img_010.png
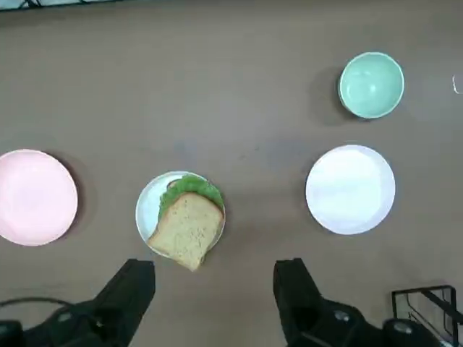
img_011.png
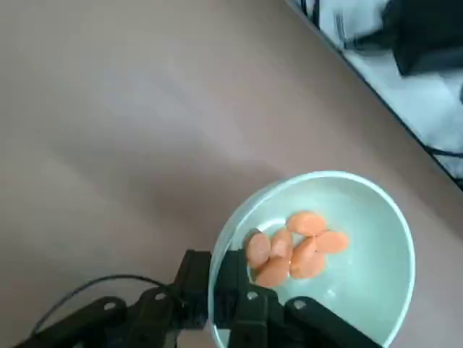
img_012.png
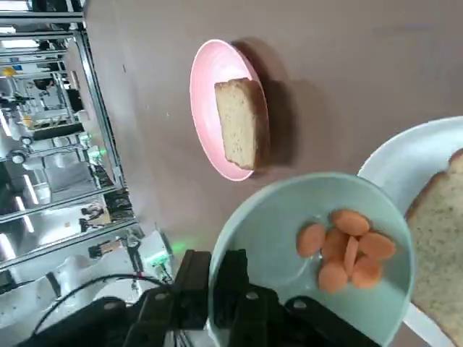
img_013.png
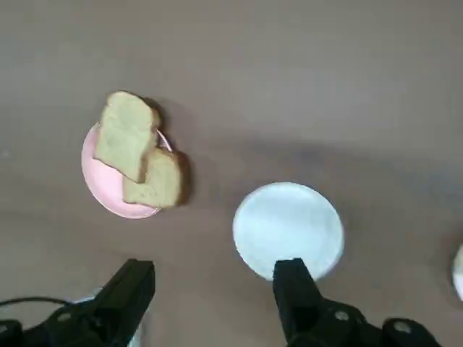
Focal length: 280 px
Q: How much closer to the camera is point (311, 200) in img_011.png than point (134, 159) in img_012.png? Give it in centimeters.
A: 110.2 cm
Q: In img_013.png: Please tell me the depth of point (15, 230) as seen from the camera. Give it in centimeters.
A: ~66.5 cm
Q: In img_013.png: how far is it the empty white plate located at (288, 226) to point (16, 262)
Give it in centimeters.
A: ~67.4 cm
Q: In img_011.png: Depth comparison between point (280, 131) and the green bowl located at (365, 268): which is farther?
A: point (280, 131)
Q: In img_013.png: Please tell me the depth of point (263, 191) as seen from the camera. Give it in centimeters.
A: ~47.8 cm
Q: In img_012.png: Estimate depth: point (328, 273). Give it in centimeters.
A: ~18.1 cm
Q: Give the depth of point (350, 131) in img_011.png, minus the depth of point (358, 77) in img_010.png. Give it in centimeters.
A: -26.9 cm
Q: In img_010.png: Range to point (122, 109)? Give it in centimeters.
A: ~58.0 cm
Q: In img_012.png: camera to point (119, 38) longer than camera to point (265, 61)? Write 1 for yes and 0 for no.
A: 1
